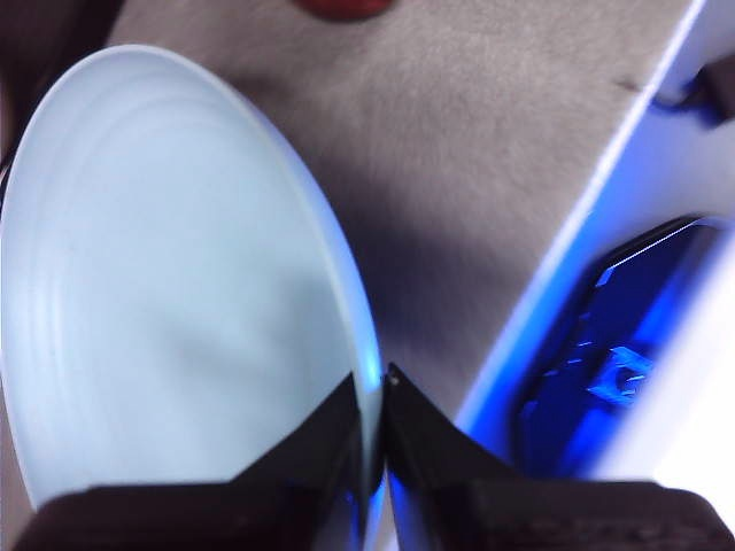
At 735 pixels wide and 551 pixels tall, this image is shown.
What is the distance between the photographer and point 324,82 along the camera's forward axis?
237 mm

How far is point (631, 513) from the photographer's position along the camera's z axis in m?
0.053

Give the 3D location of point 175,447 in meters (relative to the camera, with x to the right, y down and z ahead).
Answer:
(-0.077, 0.065, 0.200)

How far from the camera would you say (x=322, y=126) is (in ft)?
0.773

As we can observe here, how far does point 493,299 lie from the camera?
0.666 feet

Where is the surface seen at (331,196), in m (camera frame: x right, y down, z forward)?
(-0.020, -0.035, 0.231)

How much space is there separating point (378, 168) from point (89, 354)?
0.148 meters

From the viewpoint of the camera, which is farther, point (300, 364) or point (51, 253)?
point (51, 253)

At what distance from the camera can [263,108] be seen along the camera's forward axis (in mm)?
246

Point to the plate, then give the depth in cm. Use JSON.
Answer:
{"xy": [173, 287], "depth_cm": 19.7}

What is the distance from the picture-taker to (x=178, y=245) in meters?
0.190

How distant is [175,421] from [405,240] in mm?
116

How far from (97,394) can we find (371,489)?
0.165 m

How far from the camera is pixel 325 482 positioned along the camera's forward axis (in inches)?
3.10

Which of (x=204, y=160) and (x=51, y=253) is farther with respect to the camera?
(x=51, y=253)

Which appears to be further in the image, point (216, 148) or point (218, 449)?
point (218, 449)

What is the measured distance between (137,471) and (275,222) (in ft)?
0.415

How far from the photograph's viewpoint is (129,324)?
8.39 inches
